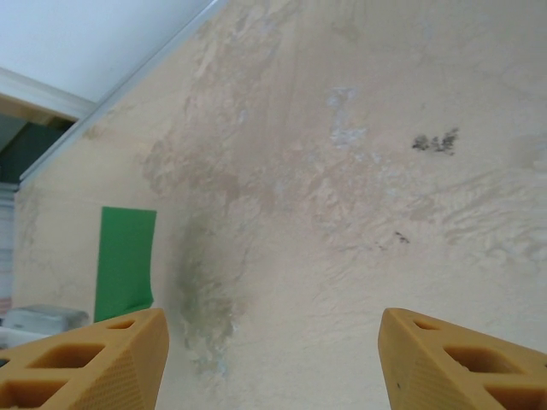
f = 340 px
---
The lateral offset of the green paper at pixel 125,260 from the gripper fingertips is 14.3 centimeters left.
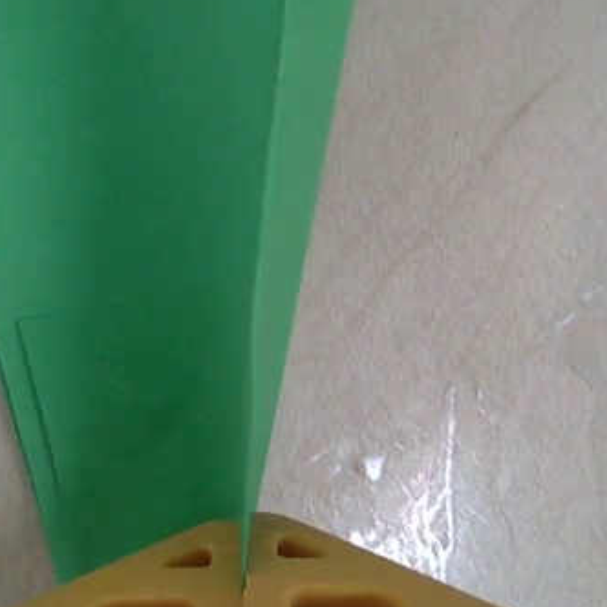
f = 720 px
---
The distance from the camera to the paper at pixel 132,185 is 10.7 centimeters.
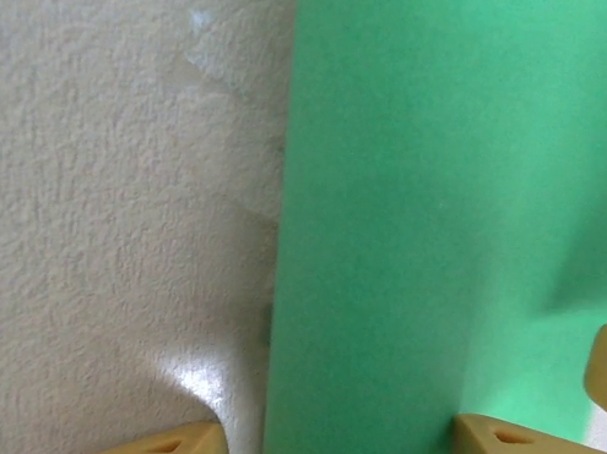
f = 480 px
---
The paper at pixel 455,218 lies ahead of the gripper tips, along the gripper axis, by 0.6 centimeters.
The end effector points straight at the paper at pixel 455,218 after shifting 2.0 centimeters right and 4.4 centimeters up.
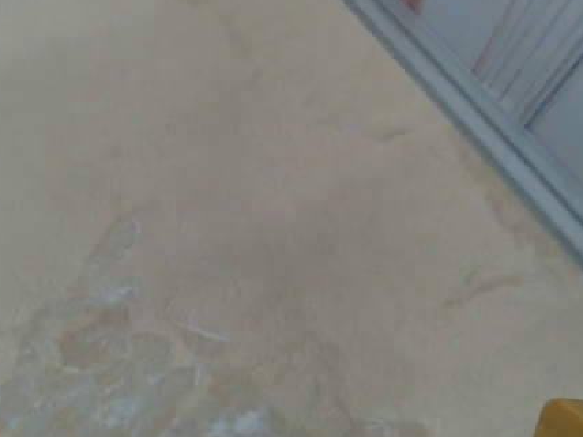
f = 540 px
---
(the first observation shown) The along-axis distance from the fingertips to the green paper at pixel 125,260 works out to 19.1 centimeters.
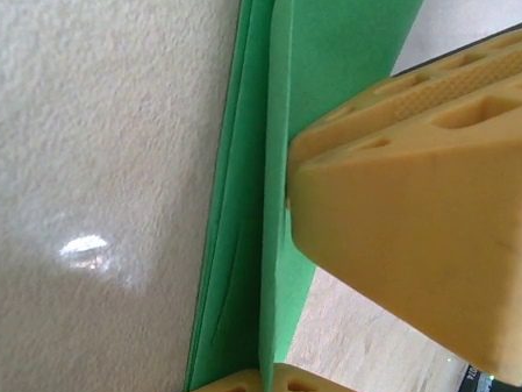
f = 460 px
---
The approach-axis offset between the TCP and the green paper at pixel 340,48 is 2.9 centimeters.
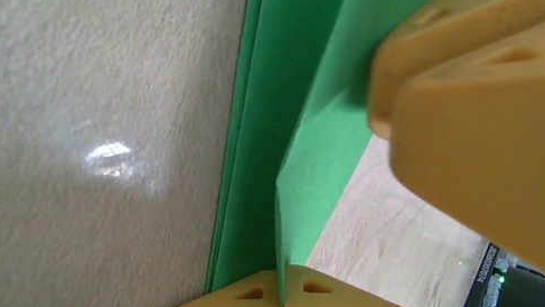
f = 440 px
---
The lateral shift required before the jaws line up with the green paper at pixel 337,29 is 0.9 centimeters right.
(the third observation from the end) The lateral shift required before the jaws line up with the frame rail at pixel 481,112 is 11.4 centimeters right.
